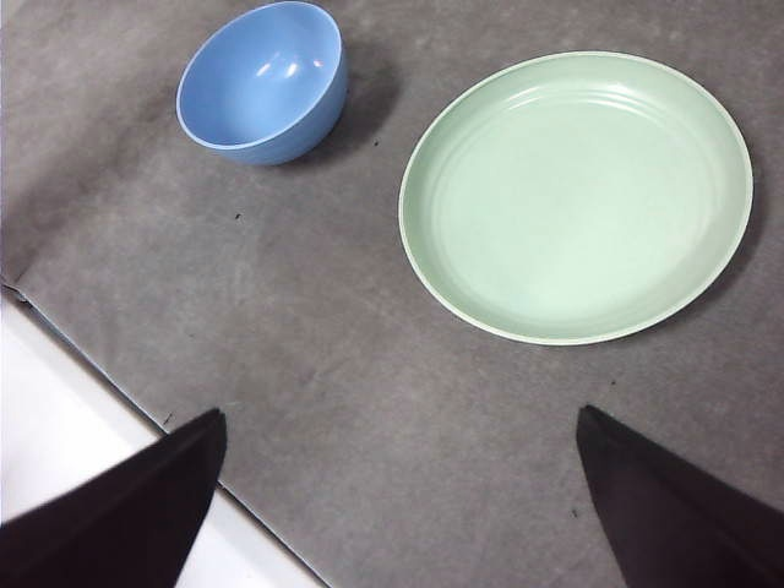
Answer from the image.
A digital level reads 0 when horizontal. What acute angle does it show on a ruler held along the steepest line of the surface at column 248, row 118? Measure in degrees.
About 29 deg
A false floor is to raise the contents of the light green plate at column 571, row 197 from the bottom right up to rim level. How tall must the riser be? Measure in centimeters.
About 2.0 cm
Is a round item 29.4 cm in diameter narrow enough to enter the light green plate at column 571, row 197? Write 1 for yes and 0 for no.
0
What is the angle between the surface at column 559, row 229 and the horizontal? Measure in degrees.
About 1 deg
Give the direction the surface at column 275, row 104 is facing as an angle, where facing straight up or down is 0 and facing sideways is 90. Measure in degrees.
About 13 deg
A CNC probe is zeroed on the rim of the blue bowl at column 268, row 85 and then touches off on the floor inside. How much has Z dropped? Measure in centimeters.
About 5.0 cm
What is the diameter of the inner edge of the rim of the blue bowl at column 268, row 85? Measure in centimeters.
About 12.8 cm
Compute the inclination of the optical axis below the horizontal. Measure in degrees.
About 61 deg
